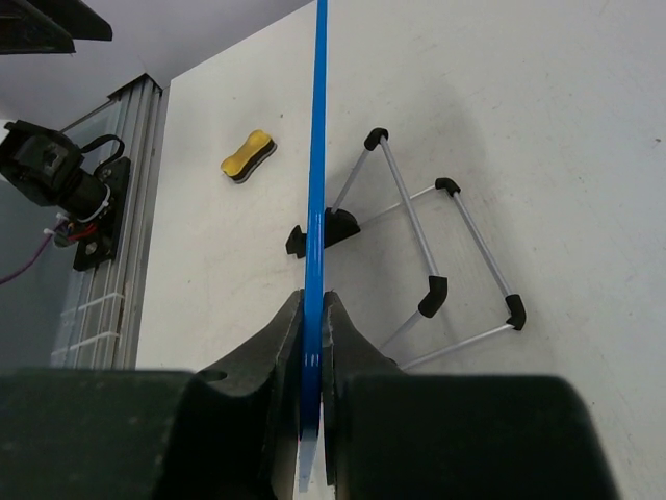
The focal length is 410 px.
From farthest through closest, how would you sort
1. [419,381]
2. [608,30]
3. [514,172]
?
[608,30]
[514,172]
[419,381]

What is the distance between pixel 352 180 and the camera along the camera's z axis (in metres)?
0.44

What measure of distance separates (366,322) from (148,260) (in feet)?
1.04

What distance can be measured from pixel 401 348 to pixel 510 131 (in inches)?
9.15

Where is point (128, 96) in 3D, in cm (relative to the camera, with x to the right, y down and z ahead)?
(-40.1, -31.2, 79.0)

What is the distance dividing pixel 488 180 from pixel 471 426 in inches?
14.67

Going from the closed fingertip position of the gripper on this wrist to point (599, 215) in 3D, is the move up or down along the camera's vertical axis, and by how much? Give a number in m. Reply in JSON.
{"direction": "up", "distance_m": 0.049}

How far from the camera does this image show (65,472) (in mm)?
30

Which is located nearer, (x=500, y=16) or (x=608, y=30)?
(x=608, y=30)

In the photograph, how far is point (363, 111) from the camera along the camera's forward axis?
48.5 cm

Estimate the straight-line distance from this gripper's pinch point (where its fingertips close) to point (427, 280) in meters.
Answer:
0.22

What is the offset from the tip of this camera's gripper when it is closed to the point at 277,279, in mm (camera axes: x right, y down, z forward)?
(-51, 7, 267)

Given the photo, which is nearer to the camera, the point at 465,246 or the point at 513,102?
the point at 465,246

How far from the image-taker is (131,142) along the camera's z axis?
695 mm

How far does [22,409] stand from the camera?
0.03 meters

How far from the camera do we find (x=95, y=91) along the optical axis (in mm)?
784

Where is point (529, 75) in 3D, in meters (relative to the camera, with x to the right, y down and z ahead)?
(0.200, -0.184, 0.412)

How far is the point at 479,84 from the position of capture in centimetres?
43.3

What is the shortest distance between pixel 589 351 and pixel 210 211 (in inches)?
16.61

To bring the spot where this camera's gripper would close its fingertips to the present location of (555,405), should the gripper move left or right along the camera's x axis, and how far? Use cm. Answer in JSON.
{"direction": "right", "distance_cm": 2.5}

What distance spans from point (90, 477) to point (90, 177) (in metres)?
0.64

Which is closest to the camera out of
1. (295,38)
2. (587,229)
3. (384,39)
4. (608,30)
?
(587,229)

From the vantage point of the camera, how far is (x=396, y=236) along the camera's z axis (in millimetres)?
383

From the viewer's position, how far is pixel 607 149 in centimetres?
34.0

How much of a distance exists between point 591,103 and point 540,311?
20.9 cm

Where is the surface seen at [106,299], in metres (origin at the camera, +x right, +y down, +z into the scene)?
(-0.289, 0.055, 0.516)

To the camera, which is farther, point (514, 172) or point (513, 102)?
point (513, 102)
